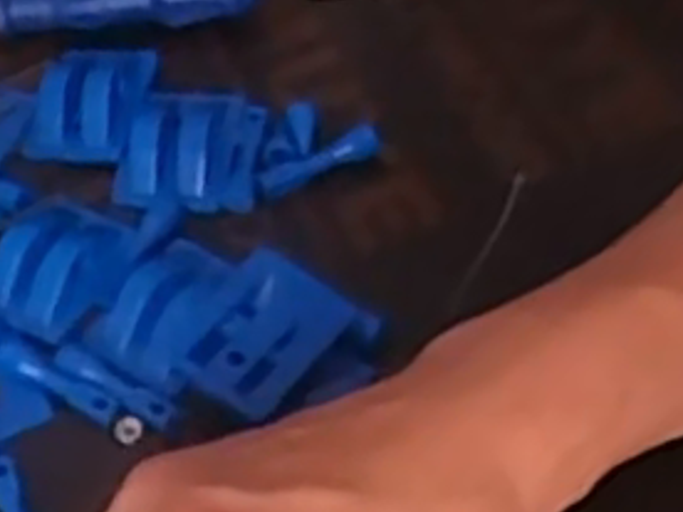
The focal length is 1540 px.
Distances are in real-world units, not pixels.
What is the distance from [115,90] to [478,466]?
0.206m

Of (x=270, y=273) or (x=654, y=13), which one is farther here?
(x=654, y=13)

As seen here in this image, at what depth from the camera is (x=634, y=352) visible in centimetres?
33.8

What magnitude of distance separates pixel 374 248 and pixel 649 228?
3.55 inches

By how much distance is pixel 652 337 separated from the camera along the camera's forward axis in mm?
342

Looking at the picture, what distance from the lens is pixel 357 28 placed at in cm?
49.1

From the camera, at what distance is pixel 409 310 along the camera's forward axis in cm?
42.2

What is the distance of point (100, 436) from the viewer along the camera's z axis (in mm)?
414

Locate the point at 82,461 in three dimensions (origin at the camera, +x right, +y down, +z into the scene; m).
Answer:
(-0.068, 0.054, 0.410)

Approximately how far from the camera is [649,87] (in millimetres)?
468

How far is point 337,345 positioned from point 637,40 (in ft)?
0.480

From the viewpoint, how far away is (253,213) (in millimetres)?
453

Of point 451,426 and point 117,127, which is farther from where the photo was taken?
point 117,127

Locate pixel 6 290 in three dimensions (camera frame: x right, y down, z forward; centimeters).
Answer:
(-9.5, 1.0, 43.7)

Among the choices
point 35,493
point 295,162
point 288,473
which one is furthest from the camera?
point 295,162

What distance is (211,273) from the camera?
43.4cm

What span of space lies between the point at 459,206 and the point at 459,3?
82 mm

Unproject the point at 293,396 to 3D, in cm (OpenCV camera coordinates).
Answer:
(-1.3, 3.8, 41.2)

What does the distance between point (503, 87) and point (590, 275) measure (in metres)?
0.124

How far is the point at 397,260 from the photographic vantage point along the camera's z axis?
1.423 feet

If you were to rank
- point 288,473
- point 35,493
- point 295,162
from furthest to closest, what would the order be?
point 295,162
point 35,493
point 288,473

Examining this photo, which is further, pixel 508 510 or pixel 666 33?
pixel 666 33

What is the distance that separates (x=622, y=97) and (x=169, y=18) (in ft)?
0.479
